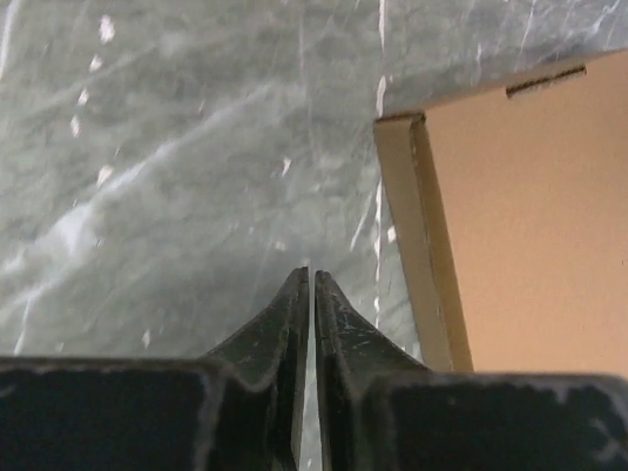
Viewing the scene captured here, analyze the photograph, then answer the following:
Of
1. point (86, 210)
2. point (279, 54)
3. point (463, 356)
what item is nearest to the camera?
point (86, 210)

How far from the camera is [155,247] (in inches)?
5.95

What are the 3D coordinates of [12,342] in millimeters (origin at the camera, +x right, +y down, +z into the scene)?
(-89, 32, 136)

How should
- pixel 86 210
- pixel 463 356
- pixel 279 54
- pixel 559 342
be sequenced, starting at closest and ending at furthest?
1. pixel 86 210
2. pixel 279 54
3. pixel 463 356
4. pixel 559 342

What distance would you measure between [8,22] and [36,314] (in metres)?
0.083

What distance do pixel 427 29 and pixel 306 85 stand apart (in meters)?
0.063

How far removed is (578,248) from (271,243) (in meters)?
0.137

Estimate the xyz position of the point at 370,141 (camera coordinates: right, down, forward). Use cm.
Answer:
(2.3, -3.8, 18.3)

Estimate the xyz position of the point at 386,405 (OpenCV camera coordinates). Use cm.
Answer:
(0.6, 1.4, 3.8)

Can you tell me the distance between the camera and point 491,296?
181mm

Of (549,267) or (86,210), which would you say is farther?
(549,267)

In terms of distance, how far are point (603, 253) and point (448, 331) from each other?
0.092m

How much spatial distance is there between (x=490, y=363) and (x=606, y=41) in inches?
7.47

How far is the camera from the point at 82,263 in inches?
5.57

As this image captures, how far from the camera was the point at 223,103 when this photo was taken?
155mm

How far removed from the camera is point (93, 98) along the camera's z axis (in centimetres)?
13.7

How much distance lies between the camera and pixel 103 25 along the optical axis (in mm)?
135

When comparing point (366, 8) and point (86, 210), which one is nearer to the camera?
point (86, 210)

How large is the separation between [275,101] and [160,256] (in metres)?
0.067

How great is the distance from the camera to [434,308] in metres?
0.185

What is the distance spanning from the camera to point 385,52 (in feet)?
0.595

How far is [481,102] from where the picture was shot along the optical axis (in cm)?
16.6

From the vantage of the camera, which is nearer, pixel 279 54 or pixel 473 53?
pixel 279 54
